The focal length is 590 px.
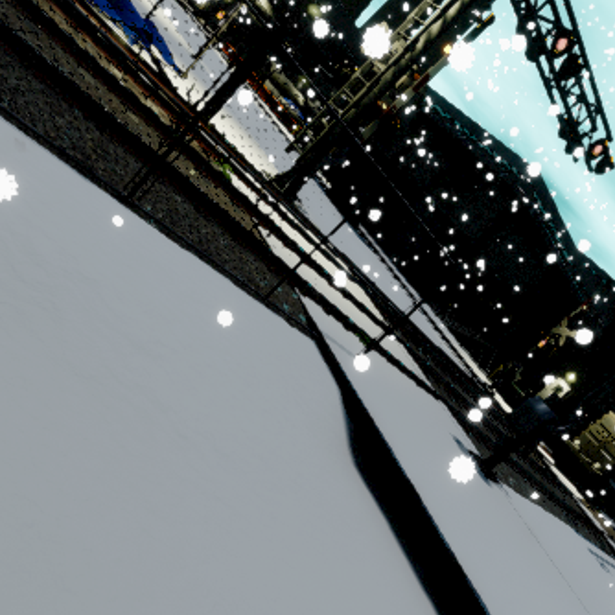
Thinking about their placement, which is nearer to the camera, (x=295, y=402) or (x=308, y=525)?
(x=308, y=525)

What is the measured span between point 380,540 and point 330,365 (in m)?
2.77

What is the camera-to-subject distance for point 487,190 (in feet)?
138

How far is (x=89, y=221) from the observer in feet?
17.1

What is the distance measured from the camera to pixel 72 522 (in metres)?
2.90

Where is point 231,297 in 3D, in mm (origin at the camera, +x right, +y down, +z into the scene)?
(-826, -59, 6721)

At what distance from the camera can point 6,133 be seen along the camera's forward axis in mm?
5255

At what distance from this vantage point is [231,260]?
7638mm

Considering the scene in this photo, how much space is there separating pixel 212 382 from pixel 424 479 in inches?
125

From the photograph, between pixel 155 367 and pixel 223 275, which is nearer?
pixel 155 367

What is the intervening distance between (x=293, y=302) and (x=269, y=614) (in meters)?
5.51

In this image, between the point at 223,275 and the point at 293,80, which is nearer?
the point at 223,275

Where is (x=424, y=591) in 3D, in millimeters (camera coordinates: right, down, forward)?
(1197, 2910, 5546)

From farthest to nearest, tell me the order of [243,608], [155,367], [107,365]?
[155,367] > [107,365] > [243,608]

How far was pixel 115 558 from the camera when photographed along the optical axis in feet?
9.52

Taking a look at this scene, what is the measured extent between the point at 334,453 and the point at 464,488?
2.76 metres

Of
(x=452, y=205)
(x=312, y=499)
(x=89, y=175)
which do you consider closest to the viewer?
(x=312, y=499)

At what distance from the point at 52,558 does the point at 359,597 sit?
2.71 metres

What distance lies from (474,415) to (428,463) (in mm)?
891

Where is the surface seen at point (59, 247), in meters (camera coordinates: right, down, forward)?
(-1.81, -0.39, 4.64)

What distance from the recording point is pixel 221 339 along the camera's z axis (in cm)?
569

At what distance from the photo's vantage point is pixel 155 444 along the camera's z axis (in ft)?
13.1

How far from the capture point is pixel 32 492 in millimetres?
2878
